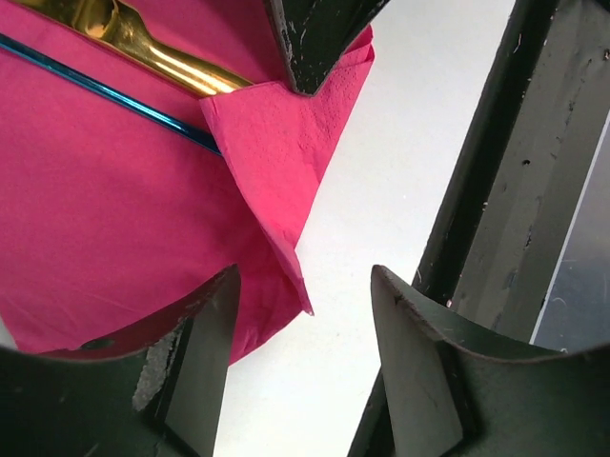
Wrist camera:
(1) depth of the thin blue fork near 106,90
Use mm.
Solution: The depth is 142 millimetres.
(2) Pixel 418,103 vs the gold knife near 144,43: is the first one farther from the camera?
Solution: Yes
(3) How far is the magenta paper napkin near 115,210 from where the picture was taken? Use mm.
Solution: 151 millimetres from the camera.
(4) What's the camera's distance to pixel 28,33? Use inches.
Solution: Maybe 5.1 inches.
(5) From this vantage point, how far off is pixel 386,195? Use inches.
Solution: That's 8.9 inches.
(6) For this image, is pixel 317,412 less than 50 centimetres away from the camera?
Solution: Yes
